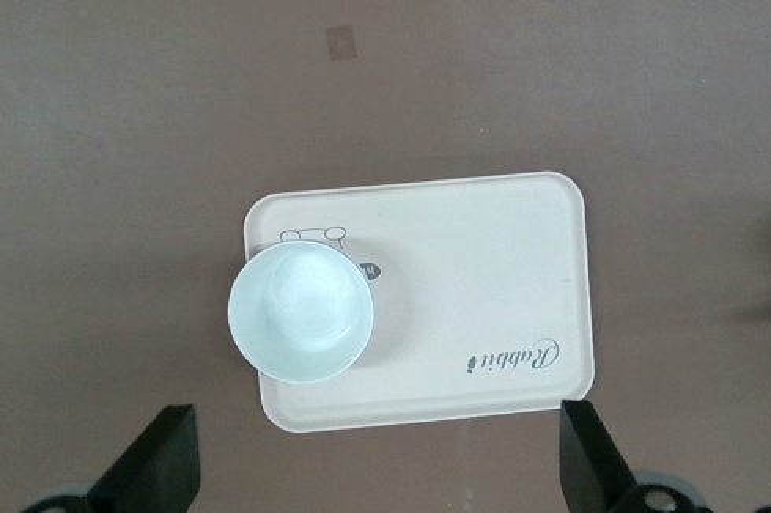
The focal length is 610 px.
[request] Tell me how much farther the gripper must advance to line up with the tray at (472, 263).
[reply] 0.391 metres.
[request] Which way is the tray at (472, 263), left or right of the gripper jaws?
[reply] Right.
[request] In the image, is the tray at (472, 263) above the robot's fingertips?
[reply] Yes.
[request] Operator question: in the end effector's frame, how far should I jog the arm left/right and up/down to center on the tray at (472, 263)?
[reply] Right 0.058 metres and down 0.046 metres.
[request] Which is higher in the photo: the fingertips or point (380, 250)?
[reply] Point (380, 250).
